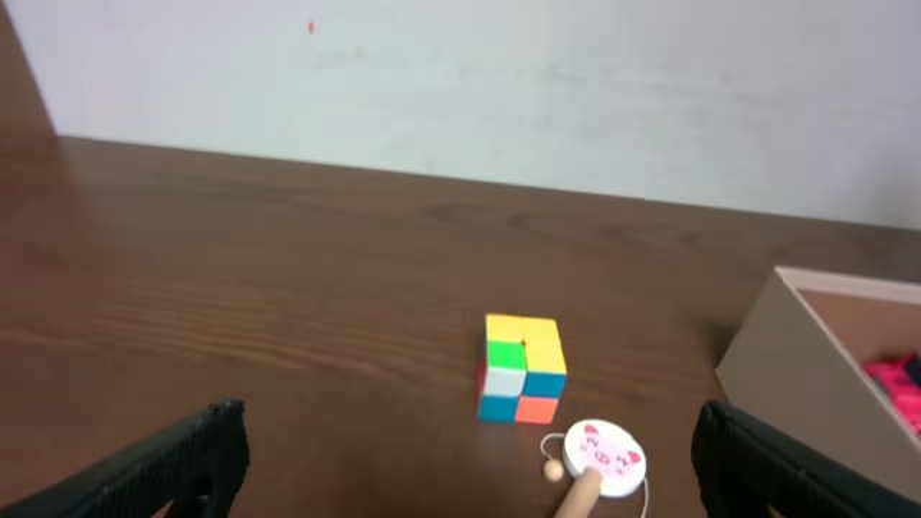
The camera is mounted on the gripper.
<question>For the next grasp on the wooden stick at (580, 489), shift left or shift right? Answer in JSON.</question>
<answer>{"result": "right"}</answer>
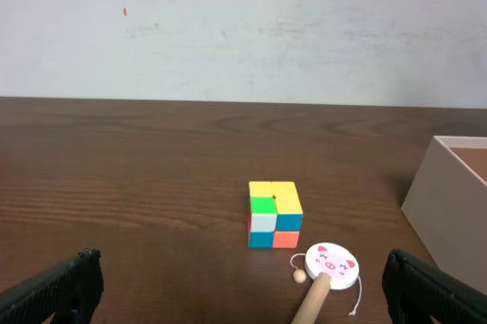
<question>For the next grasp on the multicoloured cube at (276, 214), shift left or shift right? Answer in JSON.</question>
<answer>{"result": "right"}</answer>
